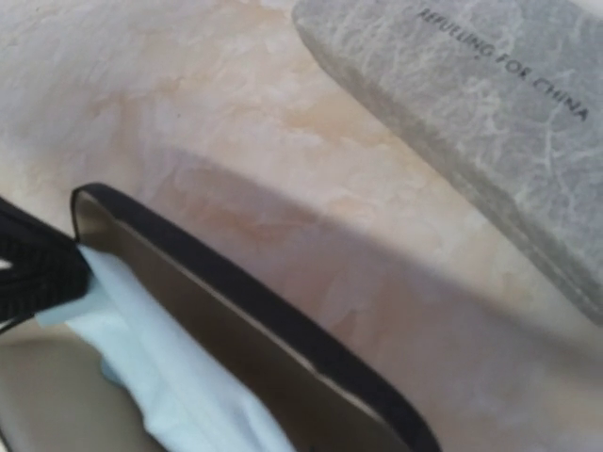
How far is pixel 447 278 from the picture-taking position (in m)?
0.15

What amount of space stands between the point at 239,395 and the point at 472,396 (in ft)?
0.23

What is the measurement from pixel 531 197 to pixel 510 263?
0.04 m

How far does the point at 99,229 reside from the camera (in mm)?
161

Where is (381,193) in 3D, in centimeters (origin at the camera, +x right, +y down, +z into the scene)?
(3.0, -1.2, 17.2)

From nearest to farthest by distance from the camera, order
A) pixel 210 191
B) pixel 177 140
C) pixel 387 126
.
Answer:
pixel 387 126
pixel 210 191
pixel 177 140

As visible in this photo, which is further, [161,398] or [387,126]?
[387,126]

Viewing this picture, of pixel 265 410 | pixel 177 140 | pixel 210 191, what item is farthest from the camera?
pixel 177 140

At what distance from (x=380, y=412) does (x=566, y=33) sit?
12.1 centimetres

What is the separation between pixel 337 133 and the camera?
7.47 inches

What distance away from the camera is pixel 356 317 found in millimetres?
157

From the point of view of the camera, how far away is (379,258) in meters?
0.16

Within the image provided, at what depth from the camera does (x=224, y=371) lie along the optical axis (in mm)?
125

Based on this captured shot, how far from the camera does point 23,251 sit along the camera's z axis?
0.439ft

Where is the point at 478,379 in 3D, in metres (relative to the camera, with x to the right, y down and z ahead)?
(0.054, 0.046, 0.135)

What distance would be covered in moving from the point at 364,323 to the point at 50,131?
23.2 cm

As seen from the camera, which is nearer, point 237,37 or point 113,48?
point 237,37

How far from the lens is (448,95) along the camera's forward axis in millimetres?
136

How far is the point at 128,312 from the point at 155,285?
12 mm

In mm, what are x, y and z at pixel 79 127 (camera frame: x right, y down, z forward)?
(-127, -58, 264)

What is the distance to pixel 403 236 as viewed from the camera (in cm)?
16.2

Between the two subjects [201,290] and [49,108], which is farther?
[49,108]

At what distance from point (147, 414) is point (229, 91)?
14.8 centimetres
